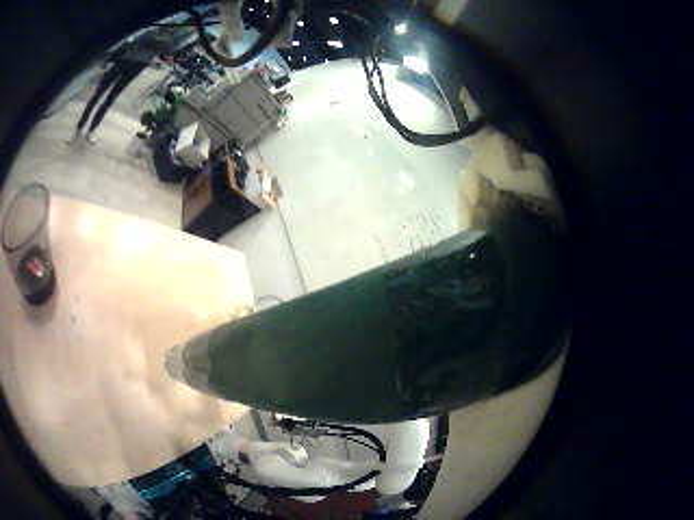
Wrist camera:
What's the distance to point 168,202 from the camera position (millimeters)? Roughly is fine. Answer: Looks like 1302 millimetres.
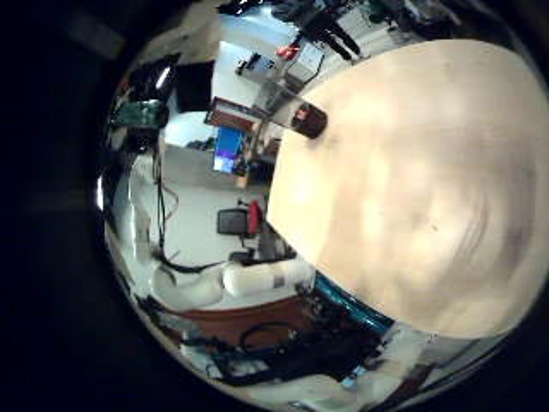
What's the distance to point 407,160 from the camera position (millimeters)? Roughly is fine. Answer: Looks like 240 millimetres.
